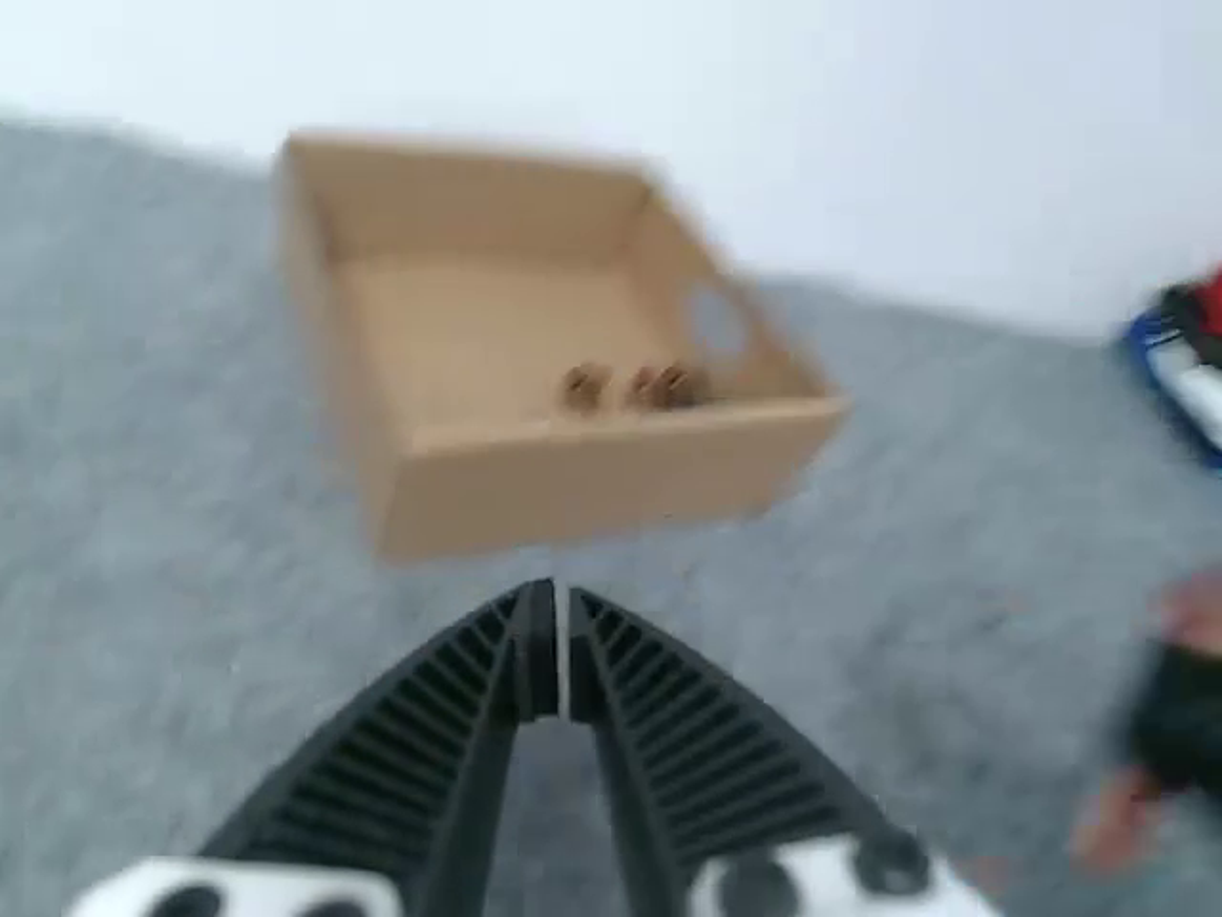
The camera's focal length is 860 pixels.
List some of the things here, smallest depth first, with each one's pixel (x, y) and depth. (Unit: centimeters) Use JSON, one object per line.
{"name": "small brown object", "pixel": [583, 386], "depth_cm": 39.6}
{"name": "small brown object", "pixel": [644, 388], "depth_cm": 41.1}
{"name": "small brown object", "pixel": [682, 386], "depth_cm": 41.3}
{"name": "cardboard box", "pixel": [478, 321], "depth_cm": 41.8}
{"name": "red black blue object", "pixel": [1175, 346], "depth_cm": 61.3}

